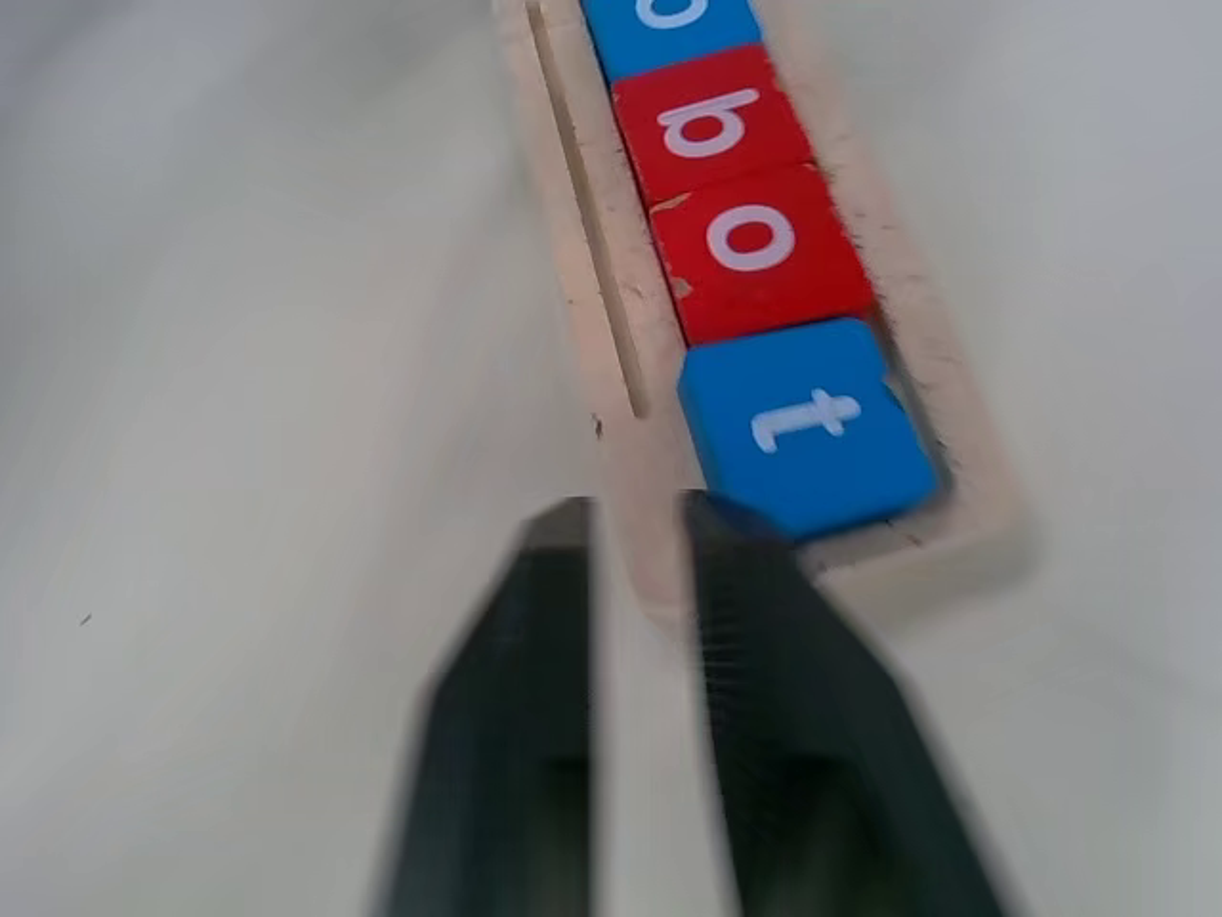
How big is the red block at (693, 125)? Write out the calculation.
True size: about 3.0 cm
Edge pixels: (627, 144), (787, 99)
Apparent size = sqrt((787 - 627)^2 + (144 - 99)^2) = 166 px
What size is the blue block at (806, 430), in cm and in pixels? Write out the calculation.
True size: about 3.2 cm
Edge pixels: (777, 332), (835, 528)
Apparent size = sqrt((835 - 777)^2 + (528 - 332)^2) = 204 px
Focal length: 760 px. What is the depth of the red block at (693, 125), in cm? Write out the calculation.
Distance = focal length * true size / apparent size = 760 * 3.0 / 166 = 13.7 cm
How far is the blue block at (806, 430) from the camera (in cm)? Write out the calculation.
Distance = focal length * true size / apparent size = 760 * 3.2 / 204 = 11.9 cm
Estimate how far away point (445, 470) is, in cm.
14.8
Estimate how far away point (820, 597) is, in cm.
7.5
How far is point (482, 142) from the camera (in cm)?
17.2
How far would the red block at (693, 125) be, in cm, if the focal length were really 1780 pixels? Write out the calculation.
Distance = focal length * true size / apparent size = 1780 * 3.0 / 166 = 32.2 cm
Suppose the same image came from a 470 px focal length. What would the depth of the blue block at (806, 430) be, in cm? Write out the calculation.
Distance = focal length * true size / apparent size = 470 * 3.2 / 204 = 7.4 cm
